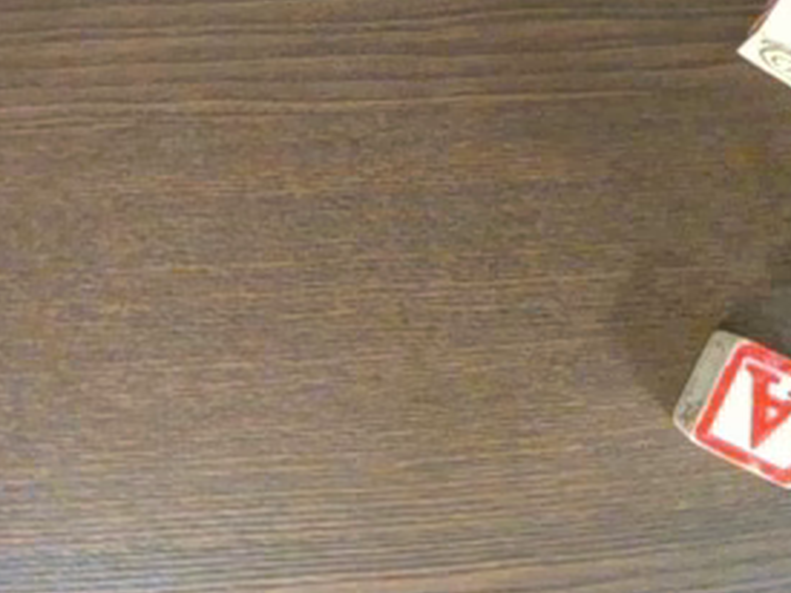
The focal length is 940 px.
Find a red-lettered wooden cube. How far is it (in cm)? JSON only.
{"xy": [757, 401], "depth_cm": 24.0}
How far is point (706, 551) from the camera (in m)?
0.27
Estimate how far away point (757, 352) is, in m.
0.24
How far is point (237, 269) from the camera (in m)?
0.28
